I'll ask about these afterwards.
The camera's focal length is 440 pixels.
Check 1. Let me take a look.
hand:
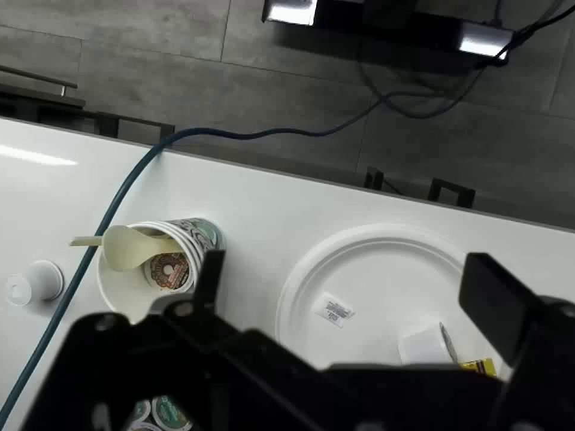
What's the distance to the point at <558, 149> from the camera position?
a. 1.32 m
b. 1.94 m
a. 1.32 m
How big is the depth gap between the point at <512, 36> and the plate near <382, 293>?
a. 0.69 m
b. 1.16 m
a. 0.69 m
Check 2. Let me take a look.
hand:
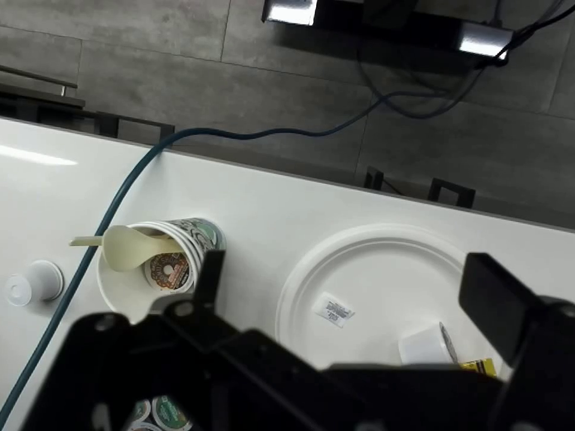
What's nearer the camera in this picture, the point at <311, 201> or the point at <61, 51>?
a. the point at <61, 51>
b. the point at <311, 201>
b. the point at <311, 201>
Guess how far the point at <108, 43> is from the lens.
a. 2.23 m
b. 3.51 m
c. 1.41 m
c. 1.41 m
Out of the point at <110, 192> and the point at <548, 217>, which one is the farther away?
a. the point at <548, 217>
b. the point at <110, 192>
a. the point at <548, 217>
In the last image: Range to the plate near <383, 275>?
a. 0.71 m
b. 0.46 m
b. 0.46 m
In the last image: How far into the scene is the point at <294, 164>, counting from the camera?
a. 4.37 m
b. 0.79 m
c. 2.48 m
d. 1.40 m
d. 1.40 m
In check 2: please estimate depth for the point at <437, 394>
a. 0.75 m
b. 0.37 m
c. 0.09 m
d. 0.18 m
c. 0.09 m
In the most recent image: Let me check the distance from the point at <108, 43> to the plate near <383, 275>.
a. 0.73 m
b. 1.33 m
b. 1.33 m
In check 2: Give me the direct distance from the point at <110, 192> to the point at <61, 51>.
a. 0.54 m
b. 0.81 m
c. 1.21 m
c. 1.21 m
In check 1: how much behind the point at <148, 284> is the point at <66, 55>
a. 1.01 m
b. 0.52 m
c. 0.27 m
a. 1.01 m
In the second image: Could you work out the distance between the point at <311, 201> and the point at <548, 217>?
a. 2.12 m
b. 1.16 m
b. 1.16 m
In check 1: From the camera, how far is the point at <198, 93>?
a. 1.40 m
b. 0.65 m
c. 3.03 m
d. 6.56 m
a. 1.40 m
